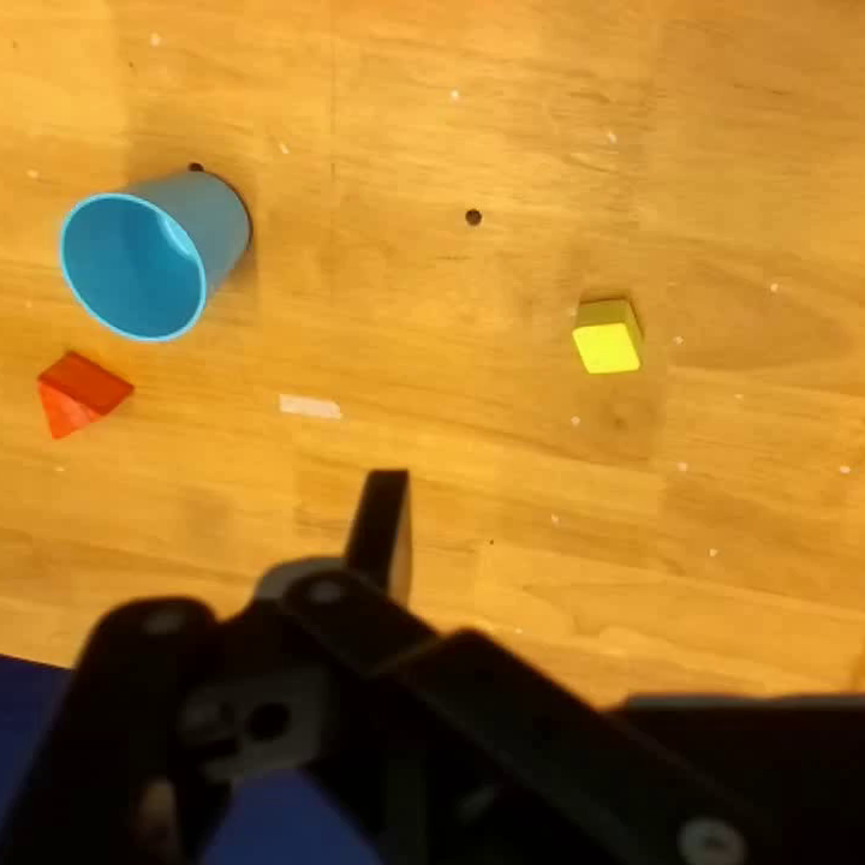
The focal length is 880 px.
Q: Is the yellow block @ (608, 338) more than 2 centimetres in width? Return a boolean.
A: true
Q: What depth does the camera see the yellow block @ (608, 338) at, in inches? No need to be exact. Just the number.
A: 19
